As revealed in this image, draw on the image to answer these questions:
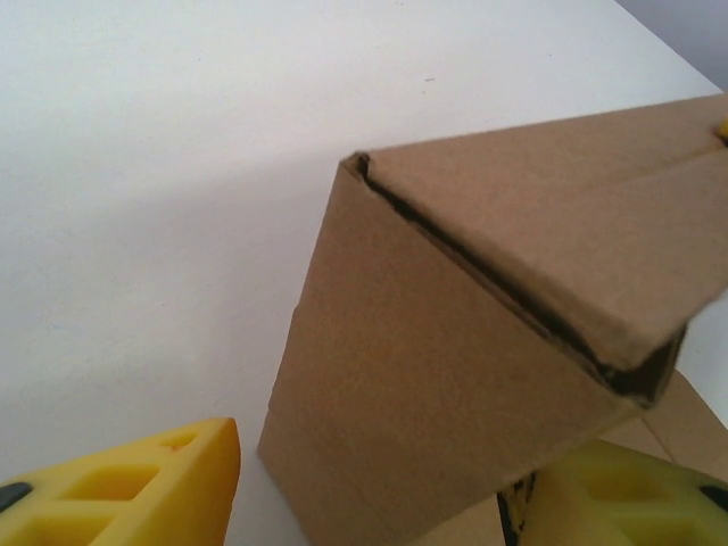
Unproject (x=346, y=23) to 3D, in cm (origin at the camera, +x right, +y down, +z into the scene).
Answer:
(-0.8, -14.5, 25.7)

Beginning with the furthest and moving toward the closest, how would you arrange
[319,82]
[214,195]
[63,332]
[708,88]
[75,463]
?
[708,88], [319,82], [214,195], [63,332], [75,463]

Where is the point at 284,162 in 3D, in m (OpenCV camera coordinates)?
(-0.031, -0.046, 0.184)

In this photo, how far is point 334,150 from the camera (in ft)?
0.65

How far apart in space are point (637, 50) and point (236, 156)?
1.404 feet

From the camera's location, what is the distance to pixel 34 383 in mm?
114

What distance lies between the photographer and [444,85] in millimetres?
260

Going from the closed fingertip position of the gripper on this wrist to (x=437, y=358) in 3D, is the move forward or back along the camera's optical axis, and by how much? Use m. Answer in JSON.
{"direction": "back", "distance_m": 0.036}

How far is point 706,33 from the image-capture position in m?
0.46

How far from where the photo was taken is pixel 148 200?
0.500 ft

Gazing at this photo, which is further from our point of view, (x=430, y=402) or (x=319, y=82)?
(x=319, y=82)

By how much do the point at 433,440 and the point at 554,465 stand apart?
0.067 ft

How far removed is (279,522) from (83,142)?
14.0cm

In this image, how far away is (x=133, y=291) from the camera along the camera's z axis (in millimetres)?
135

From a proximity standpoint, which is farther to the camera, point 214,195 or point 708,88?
point 708,88

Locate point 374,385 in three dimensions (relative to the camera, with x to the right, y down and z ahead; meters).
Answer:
(0.002, 0.017, 0.069)

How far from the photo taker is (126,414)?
118 mm

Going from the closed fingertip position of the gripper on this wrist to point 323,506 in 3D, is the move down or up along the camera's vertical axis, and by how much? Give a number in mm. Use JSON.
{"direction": "down", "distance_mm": 19}

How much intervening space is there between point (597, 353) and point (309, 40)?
23.7 centimetres

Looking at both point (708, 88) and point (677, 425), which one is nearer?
point (677, 425)

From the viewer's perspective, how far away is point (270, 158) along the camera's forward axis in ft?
0.60

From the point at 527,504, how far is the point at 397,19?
0.29 metres

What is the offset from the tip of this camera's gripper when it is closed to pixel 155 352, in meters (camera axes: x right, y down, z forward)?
(-0.061, -0.012, 0.035)

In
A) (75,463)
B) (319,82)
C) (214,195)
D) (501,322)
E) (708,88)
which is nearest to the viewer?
(501,322)

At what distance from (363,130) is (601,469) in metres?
0.18

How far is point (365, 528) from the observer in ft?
0.29

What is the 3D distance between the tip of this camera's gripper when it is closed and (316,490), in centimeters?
2.0
